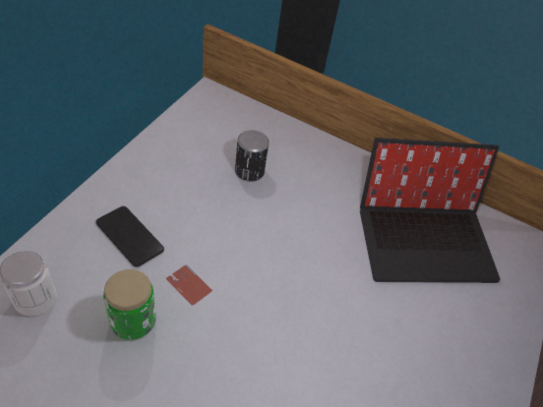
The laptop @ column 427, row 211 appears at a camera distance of 1.31 m.
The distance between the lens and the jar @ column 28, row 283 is 0.96 m.
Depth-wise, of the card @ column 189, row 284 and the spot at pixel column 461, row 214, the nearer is the card @ column 189, row 284.
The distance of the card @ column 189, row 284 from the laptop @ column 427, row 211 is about 0.61 m.
